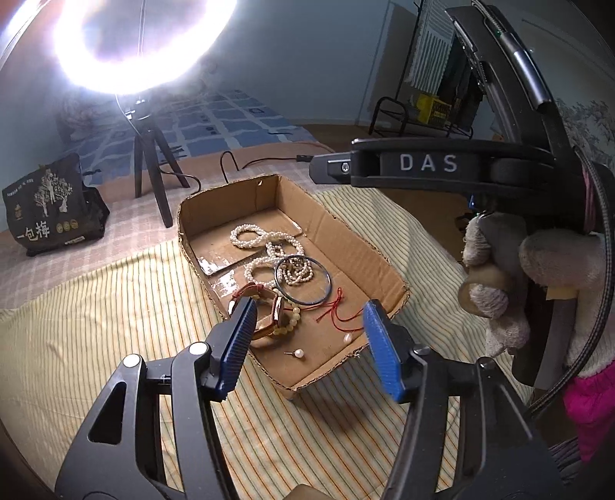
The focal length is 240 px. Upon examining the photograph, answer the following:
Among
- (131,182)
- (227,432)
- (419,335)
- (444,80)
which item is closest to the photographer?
(227,432)

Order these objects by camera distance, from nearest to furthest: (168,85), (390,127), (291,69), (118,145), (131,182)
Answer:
(131,182) < (118,145) < (168,85) < (291,69) < (390,127)

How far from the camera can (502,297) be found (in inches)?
3.32

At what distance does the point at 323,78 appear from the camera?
1.547 metres

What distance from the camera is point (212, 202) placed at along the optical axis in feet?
1.010

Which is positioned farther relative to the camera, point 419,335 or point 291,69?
point 291,69

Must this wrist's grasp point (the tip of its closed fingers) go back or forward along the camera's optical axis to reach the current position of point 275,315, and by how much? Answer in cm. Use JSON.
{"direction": "forward", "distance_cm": 9.3}

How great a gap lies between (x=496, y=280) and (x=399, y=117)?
6.399ft

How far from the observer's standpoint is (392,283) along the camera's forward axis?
25.3cm

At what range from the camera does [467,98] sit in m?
1.603

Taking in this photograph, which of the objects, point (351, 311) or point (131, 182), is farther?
point (131, 182)

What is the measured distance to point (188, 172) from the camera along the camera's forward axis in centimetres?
44.1

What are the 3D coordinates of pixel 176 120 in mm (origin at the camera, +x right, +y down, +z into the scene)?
(-512, -477, 733)

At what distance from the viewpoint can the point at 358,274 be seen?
0.293 m

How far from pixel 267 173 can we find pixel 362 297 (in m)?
0.316

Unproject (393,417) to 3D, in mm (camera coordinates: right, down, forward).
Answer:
(89, 182, 187)

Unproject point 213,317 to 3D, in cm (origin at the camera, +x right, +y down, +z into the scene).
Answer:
(-10.5, 8.3, 24.1)

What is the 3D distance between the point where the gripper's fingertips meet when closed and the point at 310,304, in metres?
0.135

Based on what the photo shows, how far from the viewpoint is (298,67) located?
1.392 meters

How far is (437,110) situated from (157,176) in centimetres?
226.2

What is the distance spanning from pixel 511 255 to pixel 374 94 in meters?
2.298

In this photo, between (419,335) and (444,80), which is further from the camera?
(444,80)

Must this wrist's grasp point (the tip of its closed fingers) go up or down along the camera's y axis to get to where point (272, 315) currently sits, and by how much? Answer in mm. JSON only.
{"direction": "down", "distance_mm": 36}

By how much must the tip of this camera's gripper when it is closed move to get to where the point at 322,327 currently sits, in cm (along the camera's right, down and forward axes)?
(1.7, 5.8, 11.9)

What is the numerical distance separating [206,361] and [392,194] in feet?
4.156

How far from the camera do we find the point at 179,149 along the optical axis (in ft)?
1.791

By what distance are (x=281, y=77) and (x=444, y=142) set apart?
70.04 inches
